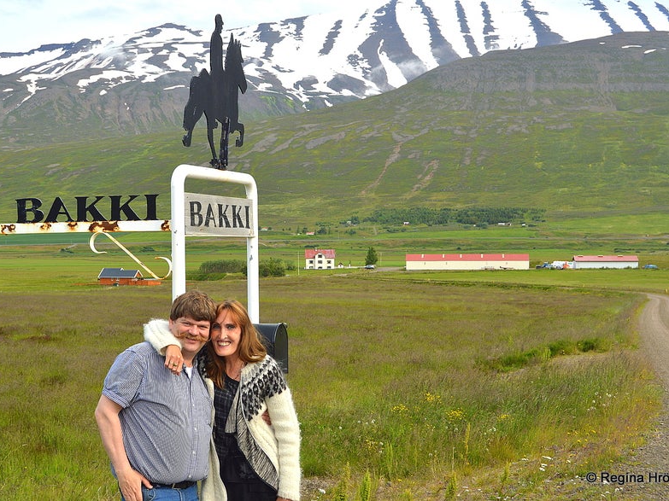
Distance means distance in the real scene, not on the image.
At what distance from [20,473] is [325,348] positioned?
14363mm

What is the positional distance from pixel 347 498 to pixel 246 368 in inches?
90.7

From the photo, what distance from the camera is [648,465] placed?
8.51 meters

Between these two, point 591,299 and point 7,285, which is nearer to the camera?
point 591,299

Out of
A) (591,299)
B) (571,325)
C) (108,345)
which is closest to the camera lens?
(108,345)

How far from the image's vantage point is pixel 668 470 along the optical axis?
837 centimetres

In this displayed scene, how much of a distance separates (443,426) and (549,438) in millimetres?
1333

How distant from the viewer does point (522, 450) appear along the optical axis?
360 inches

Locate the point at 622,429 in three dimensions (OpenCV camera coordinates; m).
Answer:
(3.57, 2.22, 9.91)

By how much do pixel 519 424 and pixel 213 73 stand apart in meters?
5.81

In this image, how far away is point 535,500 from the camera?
7217mm

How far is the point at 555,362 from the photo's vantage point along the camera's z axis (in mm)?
18719

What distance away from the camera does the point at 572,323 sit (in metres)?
30.8

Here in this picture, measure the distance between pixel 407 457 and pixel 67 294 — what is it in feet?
155

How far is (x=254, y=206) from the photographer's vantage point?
686cm

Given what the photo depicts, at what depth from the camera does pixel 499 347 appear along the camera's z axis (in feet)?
73.4

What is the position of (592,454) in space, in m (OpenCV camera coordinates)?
(2.76, 2.18, 8.54)

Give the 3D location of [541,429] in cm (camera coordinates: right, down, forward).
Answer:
(254, 221, 984)

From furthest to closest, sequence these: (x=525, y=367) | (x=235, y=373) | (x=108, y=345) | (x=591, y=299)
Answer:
(x=591, y=299) → (x=108, y=345) → (x=525, y=367) → (x=235, y=373)

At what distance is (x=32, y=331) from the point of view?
26928 mm

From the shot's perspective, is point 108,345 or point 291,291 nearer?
point 108,345

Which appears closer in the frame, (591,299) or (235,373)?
(235,373)

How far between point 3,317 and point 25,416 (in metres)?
23.3
